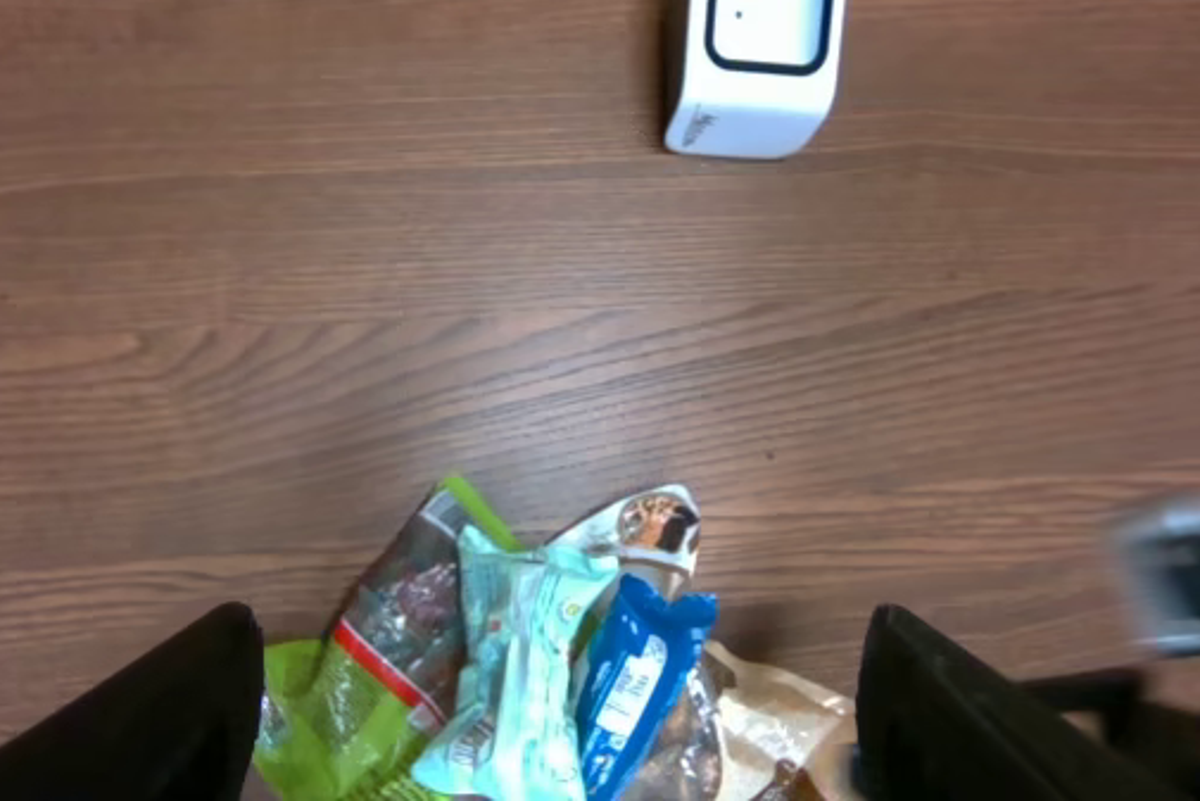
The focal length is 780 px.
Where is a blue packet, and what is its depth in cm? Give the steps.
Pixel: (640, 657)
Opposite edges: (580, 663), (671, 708)
Apparent size = √((671 - 580)² + (708 - 663)²) = 102 px
Physical size ≈ 4.8 cm
Distance = focal length × physical size / apparent size = 780 × 4.8 / 102 = 36.7 cm
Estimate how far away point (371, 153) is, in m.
0.457
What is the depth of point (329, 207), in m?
0.449
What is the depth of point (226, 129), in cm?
44.7
